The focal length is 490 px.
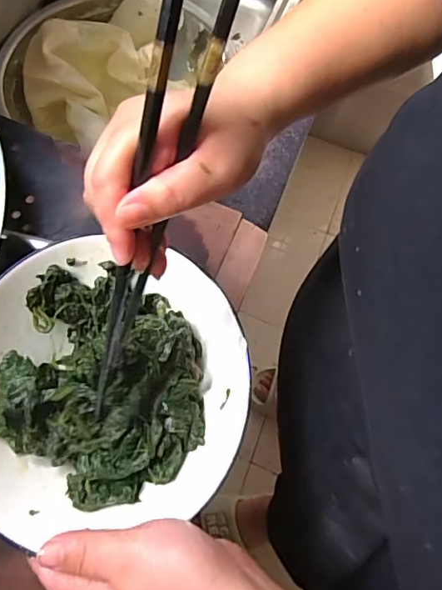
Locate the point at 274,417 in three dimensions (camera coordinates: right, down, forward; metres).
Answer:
(0.112, 0.254, 1.203)

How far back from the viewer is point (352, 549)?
332 millimetres

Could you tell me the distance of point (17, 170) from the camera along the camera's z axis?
0.444m

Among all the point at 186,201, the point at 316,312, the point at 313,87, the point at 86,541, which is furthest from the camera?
the point at 316,312

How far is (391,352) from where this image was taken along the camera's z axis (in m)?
0.211

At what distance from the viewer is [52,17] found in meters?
0.650

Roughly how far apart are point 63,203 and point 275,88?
0.873 ft

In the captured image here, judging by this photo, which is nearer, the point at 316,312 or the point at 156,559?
the point at 156,559

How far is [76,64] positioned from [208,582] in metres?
0.624

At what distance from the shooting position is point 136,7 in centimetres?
67.3

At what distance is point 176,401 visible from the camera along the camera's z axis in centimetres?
34.0

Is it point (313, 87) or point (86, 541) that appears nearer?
point (313, 87)

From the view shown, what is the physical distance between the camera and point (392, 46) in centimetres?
27.9

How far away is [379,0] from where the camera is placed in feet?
0.876

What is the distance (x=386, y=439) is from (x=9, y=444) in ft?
0.790

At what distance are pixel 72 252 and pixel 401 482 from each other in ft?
0.827

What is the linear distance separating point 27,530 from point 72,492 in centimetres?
3.3

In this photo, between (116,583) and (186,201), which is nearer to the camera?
(186,201)

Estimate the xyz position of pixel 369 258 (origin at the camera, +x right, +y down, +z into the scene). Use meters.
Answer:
(0.064, -0.019, 0.221)

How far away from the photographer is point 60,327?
1.257 feet

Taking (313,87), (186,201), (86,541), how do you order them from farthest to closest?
(86,541)
(313,87)
(186,201)

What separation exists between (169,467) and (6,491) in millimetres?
100

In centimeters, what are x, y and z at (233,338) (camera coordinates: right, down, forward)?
(0.7, 2.4, 34.3)
